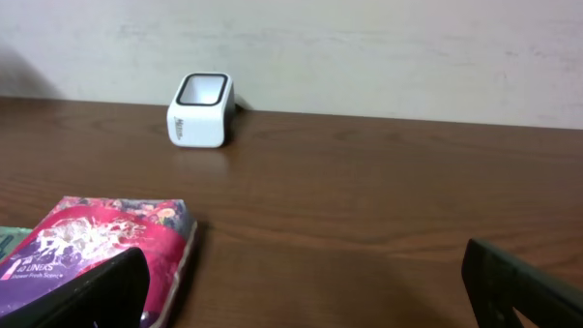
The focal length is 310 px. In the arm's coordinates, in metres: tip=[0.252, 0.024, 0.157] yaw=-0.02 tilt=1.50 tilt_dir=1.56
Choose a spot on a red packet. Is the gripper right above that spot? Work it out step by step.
Red packet: at (89, 239)
Going straight down, the gripper lands: below the picture
Offset right in the picture ~ -0.163 m
Offset up in the picture ~ 0.112 m
Picture right, in the arm's axes = (cos(yaw), sin(yaw)) = (cos(-0.02), sin(-0.02)) = (1.000, -0.020)
Picture up, in the arm's axes = (-sin(yaw), cos(yaw)) = (0.020, 1.000)
Move = offset right * picture right + offset up * picture up = -0.163 * (1.000, -0.020) + 0.112 * (0.020, 1.000) = (-0.161, 0.115) m
New position = tip + move = (0.252, 0.024) + (-0.161, 0.115) = (0.091, 0.139) m
Length of the move = sqrt((-0.161)**2 + 0.115**2) = 0.198 m
Lined up (within 0.02 m)? 0.198 >= 0.02, so no
